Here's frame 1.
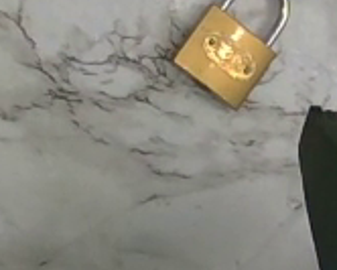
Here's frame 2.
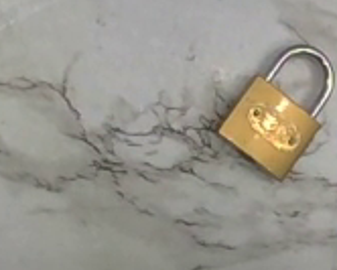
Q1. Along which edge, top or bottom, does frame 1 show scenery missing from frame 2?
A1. Bottom

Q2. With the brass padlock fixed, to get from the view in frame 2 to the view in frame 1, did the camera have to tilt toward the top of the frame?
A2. No

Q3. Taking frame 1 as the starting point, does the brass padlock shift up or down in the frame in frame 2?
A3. Down

